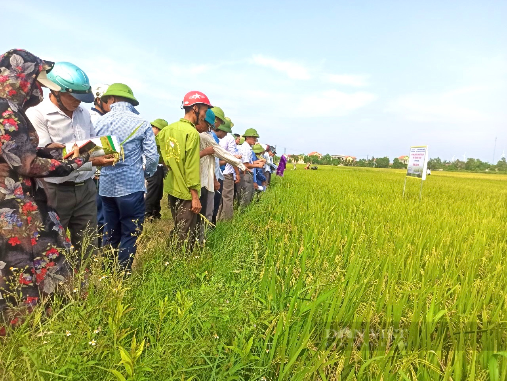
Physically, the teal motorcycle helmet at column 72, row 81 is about 0.32 meters in length.
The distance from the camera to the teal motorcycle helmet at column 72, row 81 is 1.98 meters.
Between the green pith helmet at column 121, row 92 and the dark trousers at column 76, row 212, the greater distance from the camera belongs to the green pith helmet.
